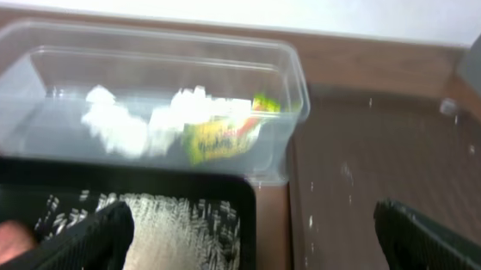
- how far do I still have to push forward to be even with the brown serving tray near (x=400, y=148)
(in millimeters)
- 247 millimeters.
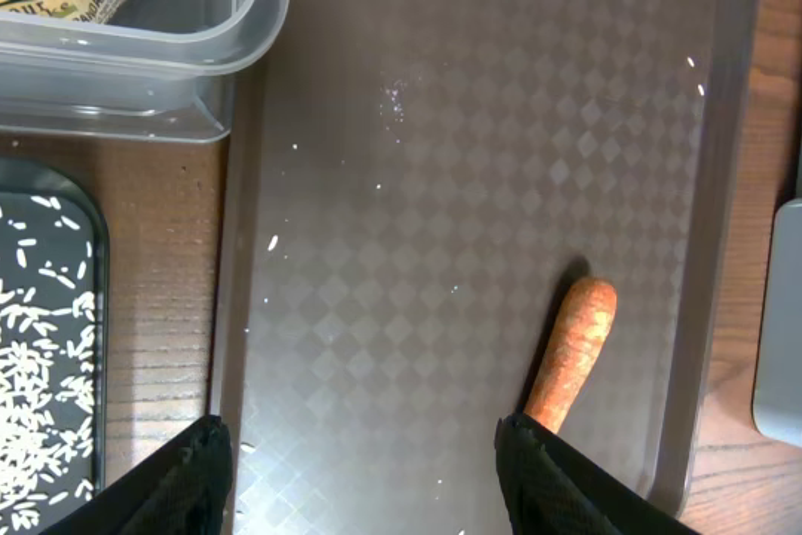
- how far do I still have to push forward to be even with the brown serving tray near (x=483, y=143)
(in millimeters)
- 178 millimeters.
